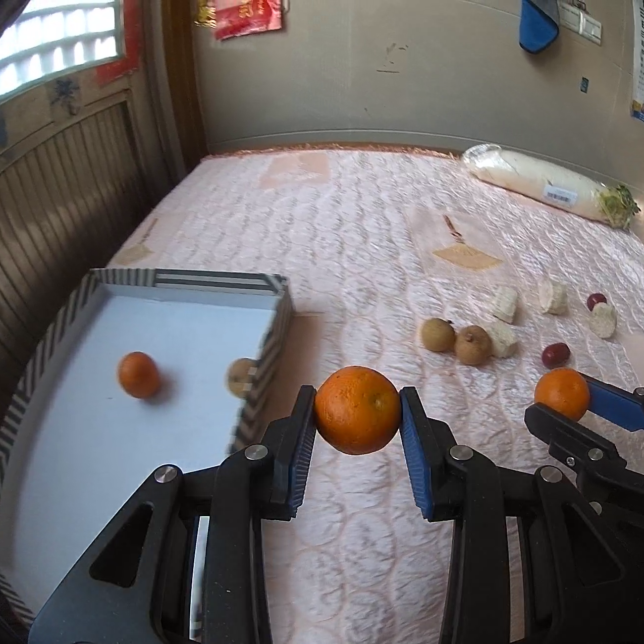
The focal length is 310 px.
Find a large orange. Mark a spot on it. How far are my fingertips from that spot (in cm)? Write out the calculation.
Where the fingertips would meet: pixel (355, 403), depth ~ 13.1 cm
Large orange: pixel (355, 405), depth ~ 10.3 cm
Ahead = object depth - fingertip depth = 10.3 - 13.1 = -2.8 cm
Right of the fingertips ~ 0.0 cm
Down from the fingertips ~ -0.7 cm
Total distance = sqrt(ahead**2 + right**2 + down**2) = sqrt((-2.8)**2 + 0.0**2 + (-0.7)**2) = 2.9 cm
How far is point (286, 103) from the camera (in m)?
0.583
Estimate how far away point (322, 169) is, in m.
0.431
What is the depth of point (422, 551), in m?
0.130
